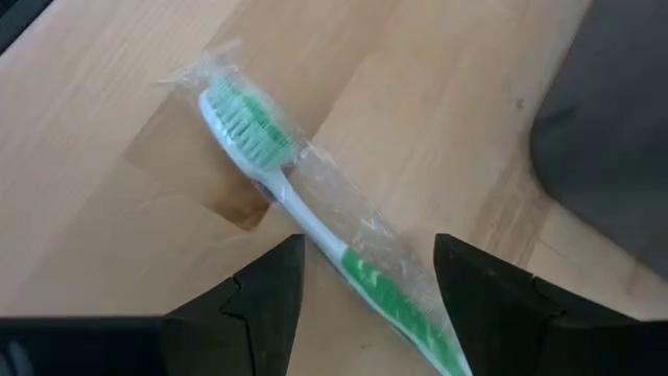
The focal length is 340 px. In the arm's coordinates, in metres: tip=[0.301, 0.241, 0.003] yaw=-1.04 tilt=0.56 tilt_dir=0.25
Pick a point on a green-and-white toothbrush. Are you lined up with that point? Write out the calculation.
Green-and-white toothbrush: pixel (314, 224)
Going straight down, the gripper lands at: (364, 247)
Offset right in the image ≈ -0.017 m
Offset up in the image ≈ 0.007 m
Image right, in the arm's axes = (cos(yaw), sin(yaw)) = (cos(-1.04), sin(-1.04)) = (0.506, -0.862)
Image up, in the arm's axes = (-sin(yaw), cos(yaw)) = (0.862, 0.506)
Move = offset right × image right + offset up × image up = -0.017 × (0.506, -0.862) + 0.007 × (0.862, 0.506) = (-0.003, 0.018) m
Target = tip + move = (0.301, 0.241) + (-0.003, 0.018) = (0.298, 0.259) m
Distance to move = √((-0.003)² + 0.018²) = 0.018 m
Lined up (within 0.02 m)? 0.018 < 0.02, so yes
